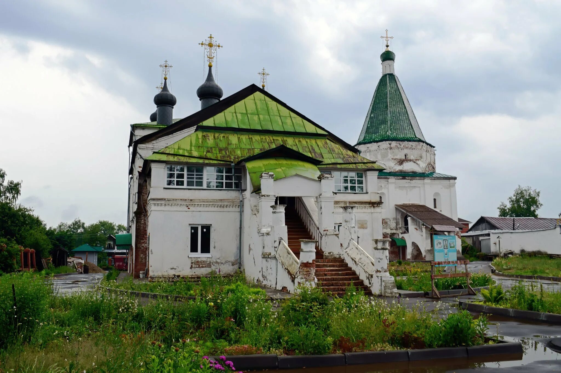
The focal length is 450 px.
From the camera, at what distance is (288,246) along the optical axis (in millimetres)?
17312

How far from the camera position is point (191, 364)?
190 inches

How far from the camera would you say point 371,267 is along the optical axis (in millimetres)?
14844

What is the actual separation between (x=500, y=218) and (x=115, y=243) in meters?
38.1

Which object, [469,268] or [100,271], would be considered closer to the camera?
[469,268]

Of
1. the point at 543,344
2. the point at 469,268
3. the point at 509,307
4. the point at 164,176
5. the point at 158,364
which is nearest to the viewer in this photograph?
the point at 158,364

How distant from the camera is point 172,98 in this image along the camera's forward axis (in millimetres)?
35656

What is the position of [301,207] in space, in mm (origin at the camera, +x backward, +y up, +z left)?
(-20391, -948, -960)

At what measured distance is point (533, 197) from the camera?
228 ft

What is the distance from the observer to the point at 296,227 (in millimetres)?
19844

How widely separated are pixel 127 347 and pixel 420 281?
1238cm

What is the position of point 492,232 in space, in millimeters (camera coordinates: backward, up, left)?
(-38625, -3955, -18132)

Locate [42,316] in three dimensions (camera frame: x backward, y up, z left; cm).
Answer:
(-719, -207, 379)

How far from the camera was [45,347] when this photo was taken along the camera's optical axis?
245 inches

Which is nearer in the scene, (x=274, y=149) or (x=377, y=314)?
(x=377, y=314)

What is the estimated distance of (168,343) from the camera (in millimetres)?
6734

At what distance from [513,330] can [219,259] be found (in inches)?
508

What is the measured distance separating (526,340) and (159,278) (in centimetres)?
1395

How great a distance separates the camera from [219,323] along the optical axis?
7531 mm

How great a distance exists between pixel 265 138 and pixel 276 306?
1250 centimetres

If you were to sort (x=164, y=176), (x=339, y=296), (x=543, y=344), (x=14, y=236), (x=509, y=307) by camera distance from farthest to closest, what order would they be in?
(x=14, y=236), (x=164, y=176), (x=339, y=296), (x=509, y=307), (x=543, y=344)

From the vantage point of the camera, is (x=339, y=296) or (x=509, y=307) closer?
(x=509, y=307)

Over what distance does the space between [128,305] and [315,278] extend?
6.67 meters
